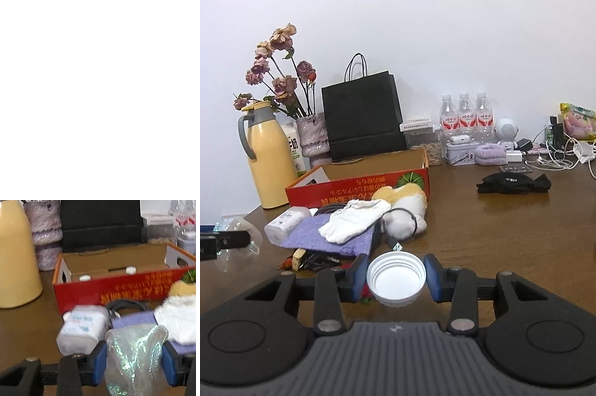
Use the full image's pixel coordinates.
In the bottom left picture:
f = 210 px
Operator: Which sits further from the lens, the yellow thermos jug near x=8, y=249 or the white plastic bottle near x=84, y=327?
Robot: The yellow thermos jug
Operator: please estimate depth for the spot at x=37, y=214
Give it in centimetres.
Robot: About 61.1 cm
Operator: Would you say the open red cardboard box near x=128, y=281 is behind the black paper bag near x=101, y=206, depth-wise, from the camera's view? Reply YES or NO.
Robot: NO
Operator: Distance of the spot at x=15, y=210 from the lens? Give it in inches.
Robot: About 17.2 in
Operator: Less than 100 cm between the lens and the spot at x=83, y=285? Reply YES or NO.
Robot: YES
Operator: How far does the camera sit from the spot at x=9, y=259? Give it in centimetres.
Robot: About 45.1 cm
